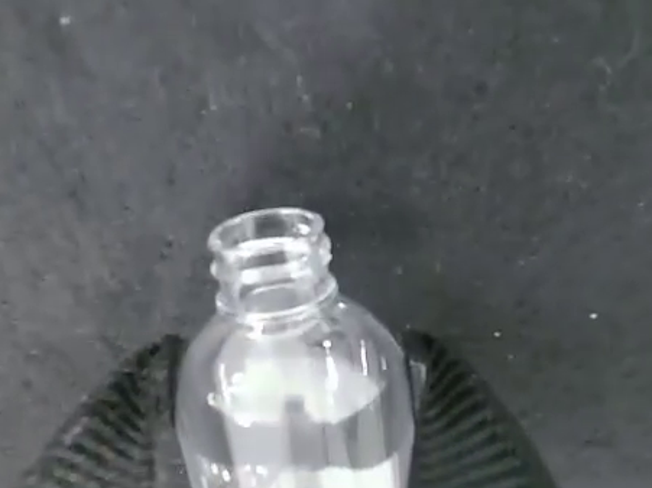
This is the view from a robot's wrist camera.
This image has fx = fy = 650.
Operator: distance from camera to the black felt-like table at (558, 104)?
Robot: 4.2 inches
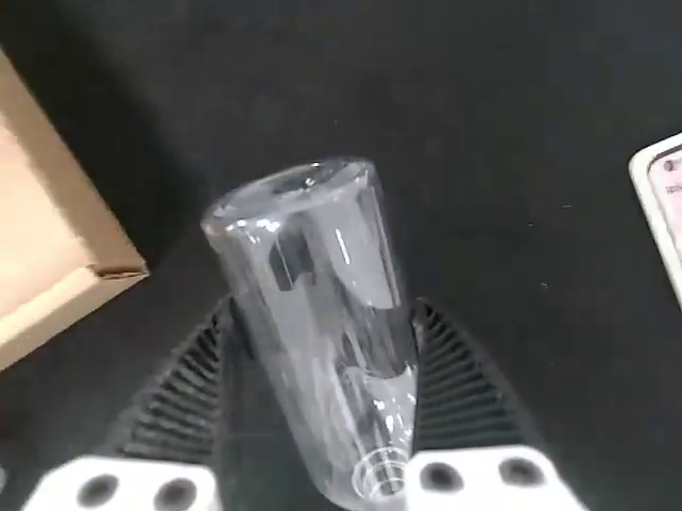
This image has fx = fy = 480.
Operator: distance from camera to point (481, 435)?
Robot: 3.4 inches
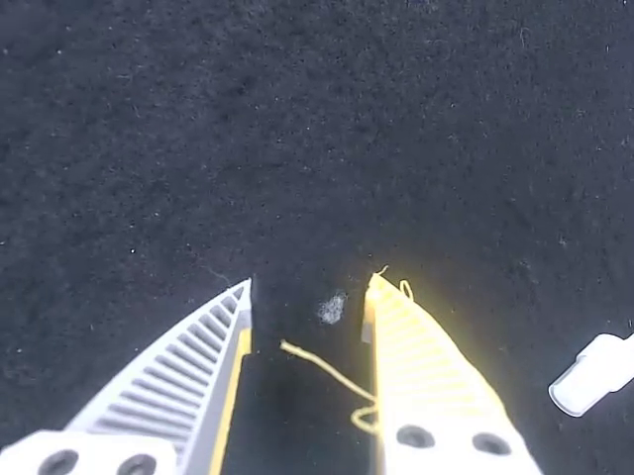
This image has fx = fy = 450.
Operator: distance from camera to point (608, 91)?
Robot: 9.5 inches
